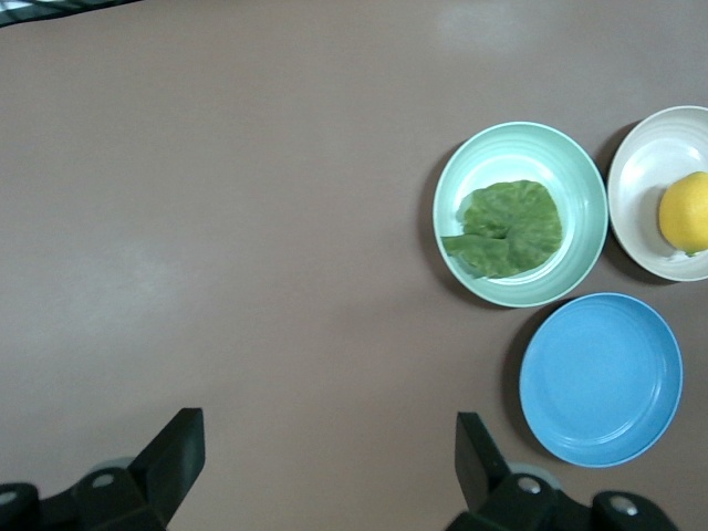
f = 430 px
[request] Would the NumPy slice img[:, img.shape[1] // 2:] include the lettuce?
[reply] yes
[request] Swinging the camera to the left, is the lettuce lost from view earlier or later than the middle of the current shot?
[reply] earlier
